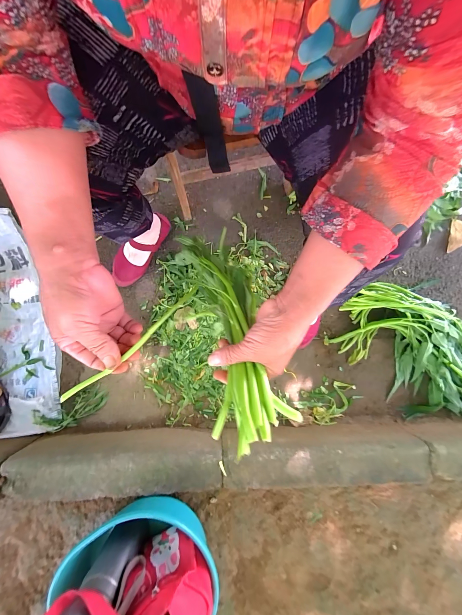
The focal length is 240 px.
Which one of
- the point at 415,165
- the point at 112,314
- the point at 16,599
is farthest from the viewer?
the point at 16,599

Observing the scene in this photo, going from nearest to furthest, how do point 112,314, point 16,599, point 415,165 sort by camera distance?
point 415,165
point 112,314
point 16,599

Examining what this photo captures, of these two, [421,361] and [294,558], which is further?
[421,361]

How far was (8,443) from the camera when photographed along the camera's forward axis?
1.974 ft

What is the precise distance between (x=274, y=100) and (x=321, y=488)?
2.493ft

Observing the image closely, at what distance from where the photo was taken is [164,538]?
0.50 metres

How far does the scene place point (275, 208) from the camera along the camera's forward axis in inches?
28.49

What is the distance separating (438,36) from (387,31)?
1.51 inches

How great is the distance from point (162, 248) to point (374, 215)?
0.60 m

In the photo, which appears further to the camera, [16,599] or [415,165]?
[16,599]

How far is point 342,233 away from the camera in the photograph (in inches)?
9.03

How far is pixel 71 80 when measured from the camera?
0.24 meters

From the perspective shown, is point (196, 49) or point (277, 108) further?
point (277, 108)

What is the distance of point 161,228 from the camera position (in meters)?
0.65

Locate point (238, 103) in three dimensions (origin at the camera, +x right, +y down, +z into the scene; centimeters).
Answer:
(0.9, -24.9, 28.7)

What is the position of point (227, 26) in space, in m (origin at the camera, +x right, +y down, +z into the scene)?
(-0.003, -0.215, 0.180)

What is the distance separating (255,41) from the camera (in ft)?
0.62

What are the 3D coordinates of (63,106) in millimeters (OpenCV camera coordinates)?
(-158, -190, 222)

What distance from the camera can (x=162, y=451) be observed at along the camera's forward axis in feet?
1.84

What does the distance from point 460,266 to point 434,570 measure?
809 millimetres

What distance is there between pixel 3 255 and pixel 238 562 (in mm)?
1005

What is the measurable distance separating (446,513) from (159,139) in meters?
1.00

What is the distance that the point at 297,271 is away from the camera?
0.26m
